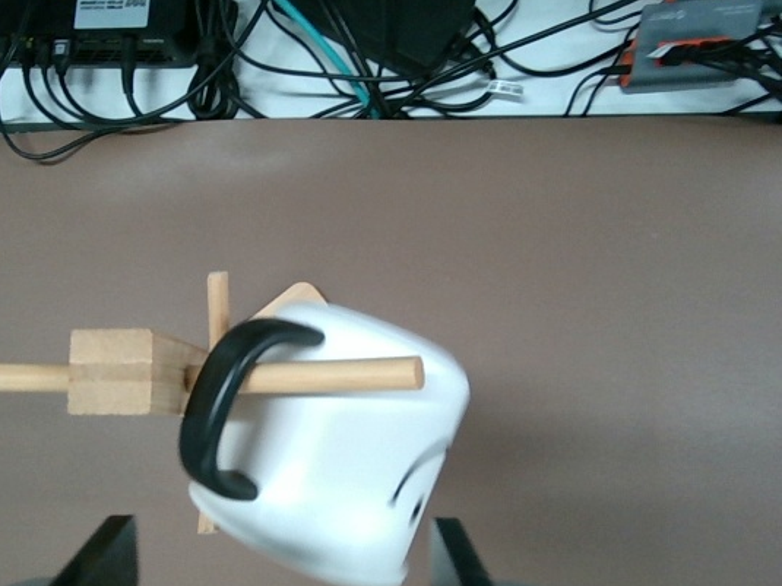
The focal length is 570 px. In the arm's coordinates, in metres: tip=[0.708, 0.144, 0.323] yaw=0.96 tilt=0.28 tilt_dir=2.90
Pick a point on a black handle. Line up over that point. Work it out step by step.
Black handle: pixel (231, 358)
Spot straight below the gripper: (298, 535)
Error right in the image ≈ -0.016 m
Error up in the image ≈ 0.057 m
Image right, in the arm's axes = (cos(yaw), sin(yaw)) = (cos(0.96), sin(0.96)) = (0.574, 0.819)
Image up, in the arm's axes = (-sin(yaw), cos(yaw)) = (-0.819, 0.574)
Move = error right · image right + error up · image up = -0.016 · (0.574, 0.819) + 0.057 · (-0.819, 0.574) = (-0.056, 0.020) m
Target = tip + move = (0.708, 0.144) + (-0.056, 0.020) = (0.652, 0.164) m
Distance to move = √((-0.056)² + 0.020²) = 0.059 m
Already lined up (within 0.02 m)? 0.059 ≥ 0.02, so no
